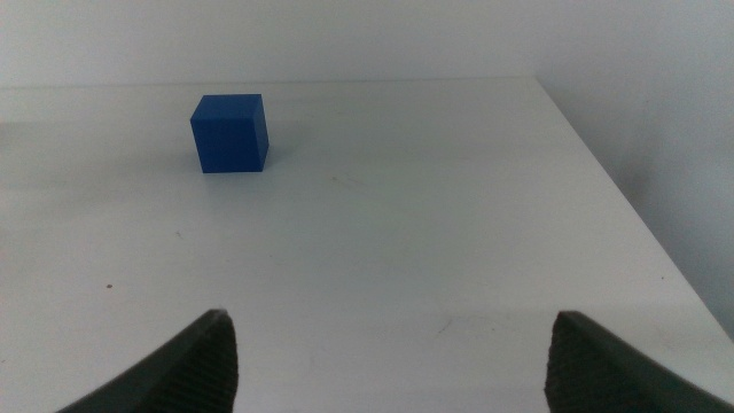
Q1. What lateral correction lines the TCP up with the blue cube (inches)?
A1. left by 5

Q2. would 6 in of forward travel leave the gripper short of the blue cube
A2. Yes.

